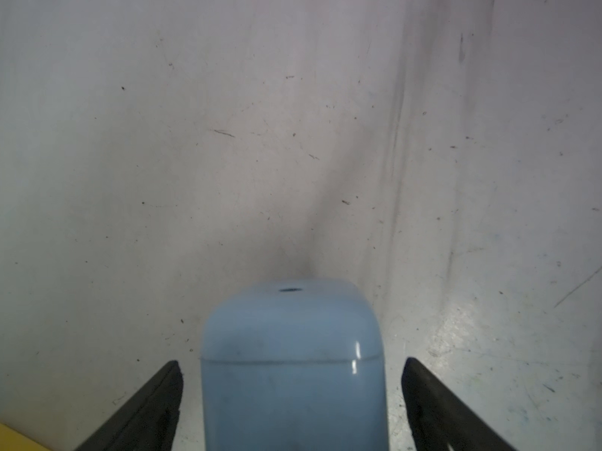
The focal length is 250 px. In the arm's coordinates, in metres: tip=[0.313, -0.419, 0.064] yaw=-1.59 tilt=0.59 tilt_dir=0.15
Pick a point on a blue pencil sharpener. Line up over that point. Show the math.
Blue pencil sharpener: at (291, 324)
Going straight down, the gripper lands at: (282, 370)
Error right in the image ≈ 0.007 m
Error up in the image ≈ 0.023 m
Image right, in the arm's axes = (cos(yaw), sin(yaw)) = (cos(-1.59), sin(-1.59)) = (-0.019, -1.000)
Image up, in the arm's axes = (-sin(yaw), cos(yaw)) = (1.000, -0.019)
Move = error right · image right + error up · image up = 0.007 · (-0.019, -1.000) + 0.023 · (1.000, -0.019) = (0.023, -0.007) m
Target = tip + move = (0.313, -0.419) + (0.023, -0.007) = (0.336, -0.426) m
Distance to move = √(0.023² + (-0.007)²) = 0.024 m
Lined up before the move (within 0.02 m)? 0.024 ≥ 0.02, so no
